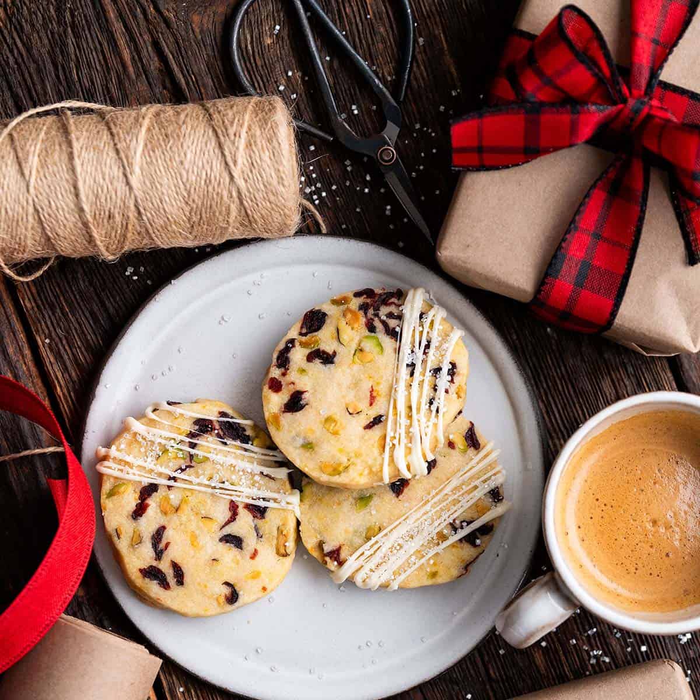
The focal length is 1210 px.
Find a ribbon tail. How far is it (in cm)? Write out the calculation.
Pixel: (597, 251)
Endpoints: (564, 326), (637, 154)
Size in pixels = √((637 - 564)² + (326 - 154)²) = 187 px
Physical size ≈ 5.9 cm
Depth = focal length × physical size / size in pixels = 1210 × 5.9 / 187 = 38.2 cm
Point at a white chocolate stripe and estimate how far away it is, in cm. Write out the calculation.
Pixel: (195, 487)
Endpoints: (95, 468), (298, 508)
Size in pixels = √((298 - 95)² + (508 - 468)²) = 207 px
Physical size ≈ 6.7 cm
Depth = focal length × physical size / size in pixels = 1210 × 6.7 / 207 = 39.2 cm
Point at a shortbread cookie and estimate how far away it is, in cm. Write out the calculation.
Pixel: (192, 519)
Endpoints: (153, 406), (241, 605)
Size in pixels = √((241 - 153)² + (605 - 406)²) = 218 px
Physical size ≈ 7.1 cm
Depth = focal length × physical size / size in pixels = 1210 × 7.1 / 218 = 39.4 cm
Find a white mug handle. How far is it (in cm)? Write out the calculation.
Pixel: (535, 611)
Endpoints: (503, 637), (564, 588)
Size in pixels = √((564 - 503)² + (637 - 588)²) = 78 px
Physical size ≈ 2.4 cm
Depth = focal length × physical size / size in pixels = 1210 × 2.4 / 78 = 37.2 cm
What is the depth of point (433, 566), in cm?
39.9
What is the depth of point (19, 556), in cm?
40.8
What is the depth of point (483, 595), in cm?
40.8
